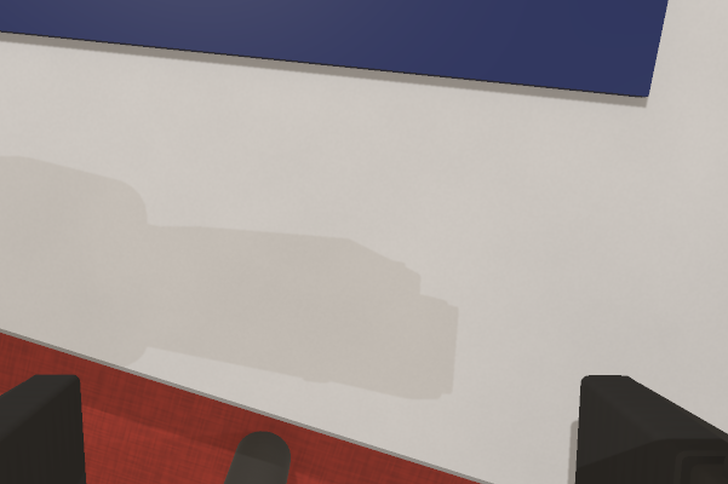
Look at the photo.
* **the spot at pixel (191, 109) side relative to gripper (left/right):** Left.
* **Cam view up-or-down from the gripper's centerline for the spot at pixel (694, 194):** Up.
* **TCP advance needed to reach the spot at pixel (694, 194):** 3 cm.
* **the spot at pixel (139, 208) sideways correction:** 4 cm left.
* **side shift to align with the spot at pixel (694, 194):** 8 cm right.
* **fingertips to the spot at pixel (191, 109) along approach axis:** 3 cm.
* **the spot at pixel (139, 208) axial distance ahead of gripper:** 3 cm.
